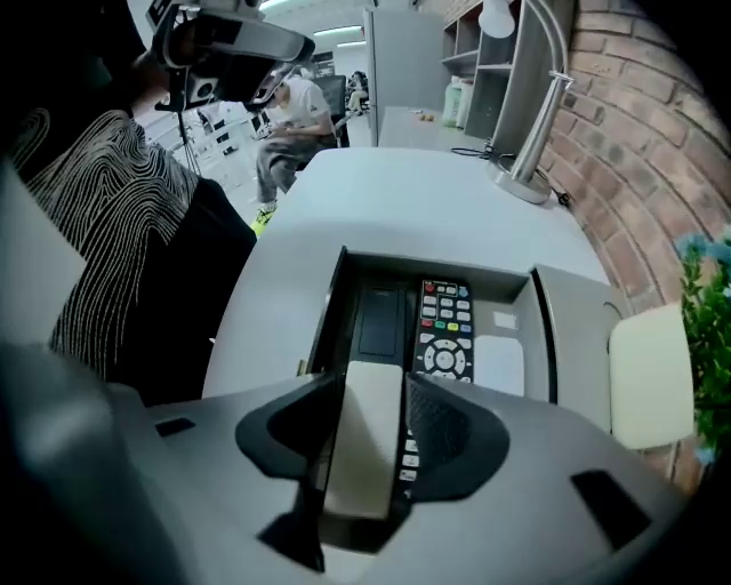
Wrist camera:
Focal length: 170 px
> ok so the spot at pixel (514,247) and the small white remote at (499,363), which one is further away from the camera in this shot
spot at pixel (514,247)
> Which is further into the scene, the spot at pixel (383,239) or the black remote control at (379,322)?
spot at pixel (383,239)
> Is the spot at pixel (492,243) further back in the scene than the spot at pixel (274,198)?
No
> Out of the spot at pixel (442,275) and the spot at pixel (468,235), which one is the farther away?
spot at pixel (468,235)
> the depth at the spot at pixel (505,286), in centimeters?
14.0
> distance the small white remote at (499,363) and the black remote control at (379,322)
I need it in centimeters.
10.2
